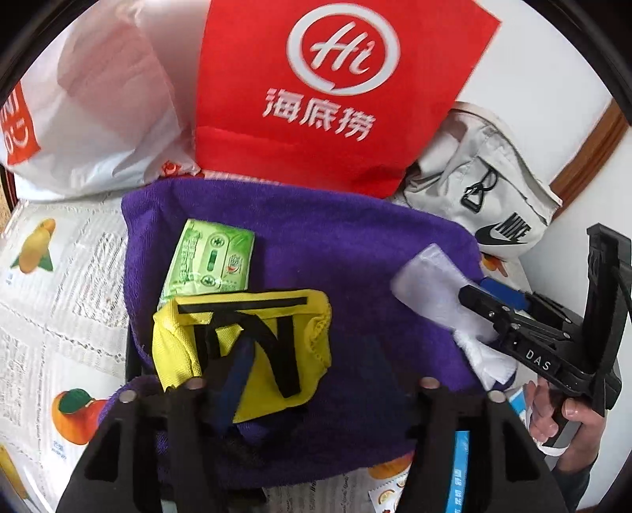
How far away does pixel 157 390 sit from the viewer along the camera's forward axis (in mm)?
97

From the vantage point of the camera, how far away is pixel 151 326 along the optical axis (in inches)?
4.62

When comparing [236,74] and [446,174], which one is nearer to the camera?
[236,74]

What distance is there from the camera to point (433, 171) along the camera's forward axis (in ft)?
0.821

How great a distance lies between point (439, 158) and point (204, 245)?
272 mm

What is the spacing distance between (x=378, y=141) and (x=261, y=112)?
11.1 centimetres

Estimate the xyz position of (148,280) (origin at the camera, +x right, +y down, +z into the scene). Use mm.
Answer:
(-101, 4, 126)

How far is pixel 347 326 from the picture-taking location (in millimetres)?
185

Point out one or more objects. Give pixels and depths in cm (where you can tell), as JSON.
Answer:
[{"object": "green tissue pack", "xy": [209, 261], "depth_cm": 14.5}, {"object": "red paper bag", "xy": [336, 91], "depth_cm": 15.7}, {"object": "purple towel", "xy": [336, 253], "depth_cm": 21.8}, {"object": "white plastic bag", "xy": [91, 111]}]

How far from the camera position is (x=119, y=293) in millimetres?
140

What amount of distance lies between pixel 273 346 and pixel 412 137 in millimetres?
218

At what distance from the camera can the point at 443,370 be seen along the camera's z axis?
0.185 metres

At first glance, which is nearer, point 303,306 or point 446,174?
point 303,306

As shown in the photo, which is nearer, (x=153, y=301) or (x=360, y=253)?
(x=153, y=301)

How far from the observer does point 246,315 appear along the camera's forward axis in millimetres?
124

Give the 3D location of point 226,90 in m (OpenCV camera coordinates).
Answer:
(-0.074, -0.157, 0.154)

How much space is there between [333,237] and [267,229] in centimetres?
6.2

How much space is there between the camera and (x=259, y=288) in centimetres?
17.7
